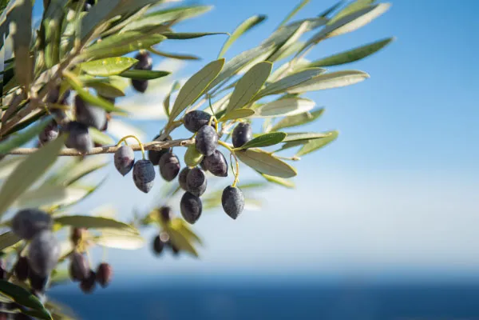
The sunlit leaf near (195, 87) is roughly 10 mm across.
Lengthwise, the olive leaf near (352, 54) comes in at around 56 mm.
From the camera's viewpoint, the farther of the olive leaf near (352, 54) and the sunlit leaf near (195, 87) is the olive leaf.
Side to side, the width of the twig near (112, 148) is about 3 mm.
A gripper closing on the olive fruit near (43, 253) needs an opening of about 13 mm.
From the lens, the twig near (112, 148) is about 398 mm away.
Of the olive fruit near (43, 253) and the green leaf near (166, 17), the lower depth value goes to the olive fruit.
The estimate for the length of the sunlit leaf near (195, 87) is 43 mm.
